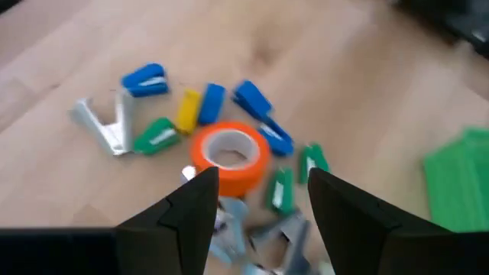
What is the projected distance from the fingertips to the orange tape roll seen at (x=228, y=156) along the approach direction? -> approximately 4.5 in
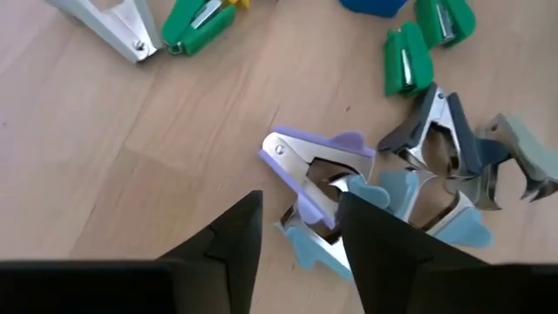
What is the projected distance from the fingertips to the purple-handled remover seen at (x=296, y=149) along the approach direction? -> approximately 1.4 in
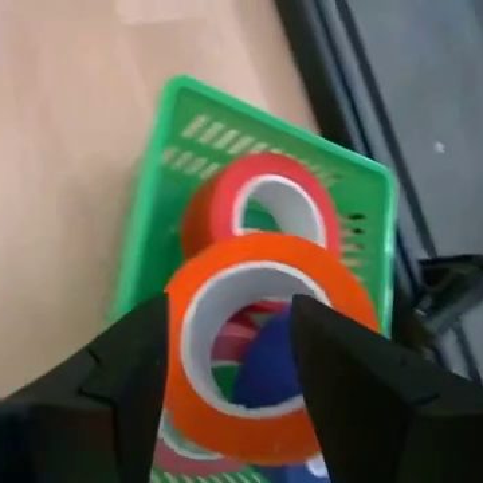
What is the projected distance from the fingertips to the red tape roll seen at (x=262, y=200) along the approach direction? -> approximately 2.7 in
